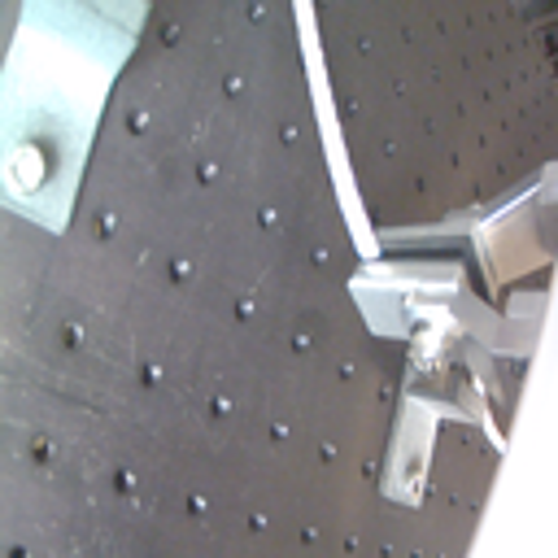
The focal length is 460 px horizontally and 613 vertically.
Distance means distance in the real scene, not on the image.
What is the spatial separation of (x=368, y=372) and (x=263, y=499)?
0.059 metres

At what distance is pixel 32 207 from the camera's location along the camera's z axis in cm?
10.6

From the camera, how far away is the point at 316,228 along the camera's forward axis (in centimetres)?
16.5

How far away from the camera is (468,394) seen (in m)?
0.182

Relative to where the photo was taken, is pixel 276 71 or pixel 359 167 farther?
pixel 359 167

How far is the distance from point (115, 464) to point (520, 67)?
309 mm

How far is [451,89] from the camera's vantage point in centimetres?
22.2

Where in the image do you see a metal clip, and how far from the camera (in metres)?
(63, 89), 0.109 metres

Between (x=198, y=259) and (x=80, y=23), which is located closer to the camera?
(x=80, y=23)

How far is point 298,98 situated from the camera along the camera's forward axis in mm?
161

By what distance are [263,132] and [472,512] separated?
199 mm

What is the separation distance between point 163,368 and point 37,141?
5.9cm

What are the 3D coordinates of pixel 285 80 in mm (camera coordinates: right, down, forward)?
(4, -53, 158)

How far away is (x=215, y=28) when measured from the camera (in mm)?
141

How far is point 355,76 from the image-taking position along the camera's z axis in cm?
17.9

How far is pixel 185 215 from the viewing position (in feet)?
0.442

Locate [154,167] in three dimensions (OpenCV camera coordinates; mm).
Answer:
(-35, -24, 129)

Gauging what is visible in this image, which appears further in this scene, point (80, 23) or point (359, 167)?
point (359, 167)

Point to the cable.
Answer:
(337, 154)
